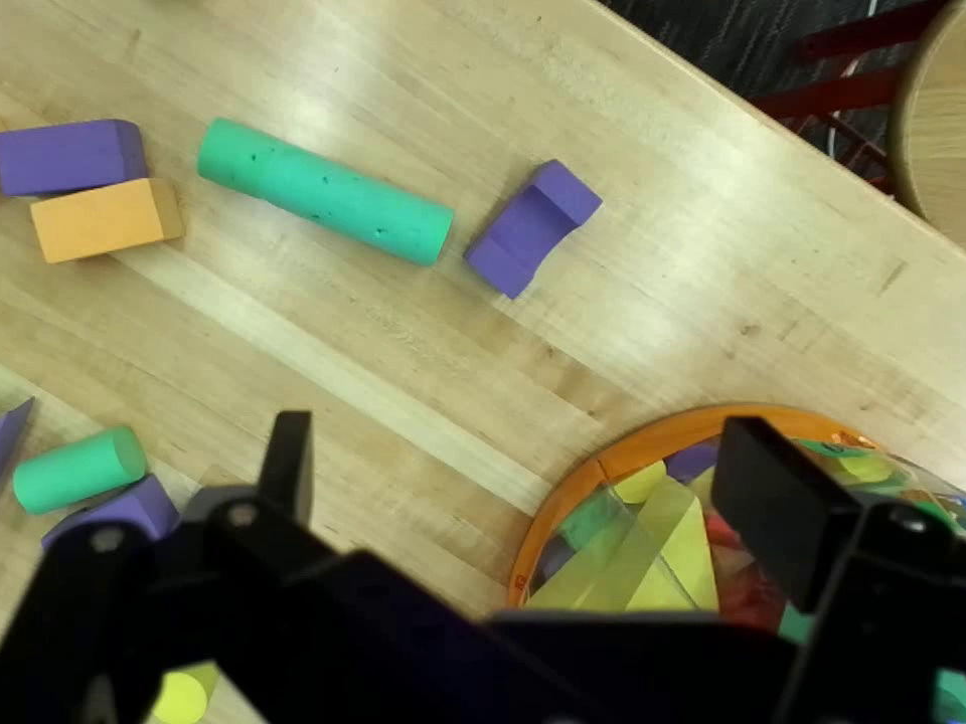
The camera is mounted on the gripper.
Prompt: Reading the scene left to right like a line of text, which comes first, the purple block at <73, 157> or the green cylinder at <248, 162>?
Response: the purple block

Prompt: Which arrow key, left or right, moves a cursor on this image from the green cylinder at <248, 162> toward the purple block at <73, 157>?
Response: left

